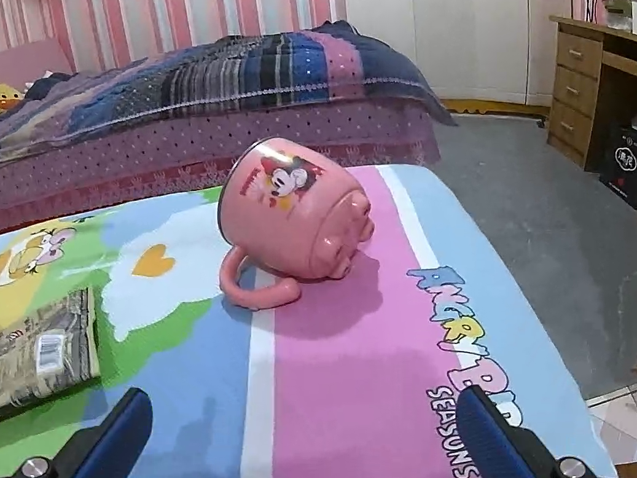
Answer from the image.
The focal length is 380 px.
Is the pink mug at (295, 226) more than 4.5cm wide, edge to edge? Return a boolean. true
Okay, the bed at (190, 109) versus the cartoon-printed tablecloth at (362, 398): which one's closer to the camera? the cartoon-printed tablecloth
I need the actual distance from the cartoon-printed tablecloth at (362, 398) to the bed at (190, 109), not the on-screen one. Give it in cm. 90.3cm
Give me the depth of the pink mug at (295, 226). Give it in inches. 7.8in
